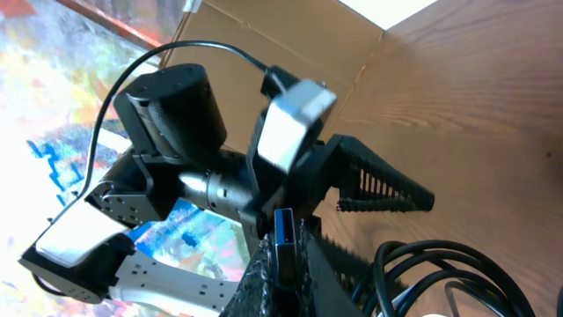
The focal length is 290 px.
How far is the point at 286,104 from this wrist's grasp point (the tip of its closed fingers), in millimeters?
80

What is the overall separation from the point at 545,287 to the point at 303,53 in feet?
2.829

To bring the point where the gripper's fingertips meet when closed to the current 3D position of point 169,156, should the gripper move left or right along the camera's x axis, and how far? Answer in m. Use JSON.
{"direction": "left", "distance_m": 0.083}

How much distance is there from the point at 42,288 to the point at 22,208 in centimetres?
78.8

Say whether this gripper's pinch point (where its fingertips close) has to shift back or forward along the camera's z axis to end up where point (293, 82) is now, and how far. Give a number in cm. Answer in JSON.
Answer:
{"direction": "forward", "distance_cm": 7.3}

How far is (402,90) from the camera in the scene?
2.176 feet

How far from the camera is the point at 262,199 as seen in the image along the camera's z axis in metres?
0.181

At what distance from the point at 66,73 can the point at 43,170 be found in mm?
326

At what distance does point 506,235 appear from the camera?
0.980ft

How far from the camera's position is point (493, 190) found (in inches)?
13.18

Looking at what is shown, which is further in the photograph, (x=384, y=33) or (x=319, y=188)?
(x=384, y=33)

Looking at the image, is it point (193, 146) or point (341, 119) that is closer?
point (193, 146)

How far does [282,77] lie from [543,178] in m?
0.305

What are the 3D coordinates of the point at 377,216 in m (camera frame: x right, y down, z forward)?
(0.182, 0.109, 0.524)

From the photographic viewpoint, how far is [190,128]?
20.3cm

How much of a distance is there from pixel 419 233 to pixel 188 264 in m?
0.857

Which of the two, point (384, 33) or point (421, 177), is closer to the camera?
point (421, 177)

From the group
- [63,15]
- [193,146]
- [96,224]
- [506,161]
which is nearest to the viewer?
[193,146]

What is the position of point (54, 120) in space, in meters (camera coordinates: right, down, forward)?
(-0.722, -0.118, 0.908)

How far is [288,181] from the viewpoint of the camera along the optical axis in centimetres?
19.5

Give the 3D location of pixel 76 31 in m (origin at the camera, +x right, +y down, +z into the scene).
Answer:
(-0.629, -0.390, 0.876)

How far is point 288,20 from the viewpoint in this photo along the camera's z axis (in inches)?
36.98

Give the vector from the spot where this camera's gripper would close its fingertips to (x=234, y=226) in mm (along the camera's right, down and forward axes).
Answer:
(-159, 216, 934)

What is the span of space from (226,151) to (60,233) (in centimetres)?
21.1

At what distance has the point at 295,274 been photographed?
0.072 metres

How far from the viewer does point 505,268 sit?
285 millimetres

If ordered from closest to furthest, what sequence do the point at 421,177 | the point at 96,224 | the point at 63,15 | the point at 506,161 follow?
the point at 96,224, the point at 506,161, the point at 421,177, the point at 63,15
